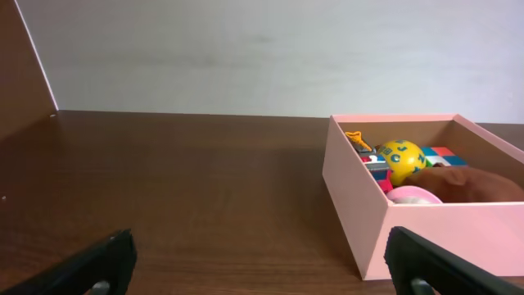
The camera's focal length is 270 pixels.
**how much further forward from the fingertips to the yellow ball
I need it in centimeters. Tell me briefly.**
24.0 cm along the approach axis.

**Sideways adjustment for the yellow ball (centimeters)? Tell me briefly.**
18.8 cm to the right, more or less.

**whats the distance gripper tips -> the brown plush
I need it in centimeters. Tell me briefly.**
I'd put it at 29.1 cm.

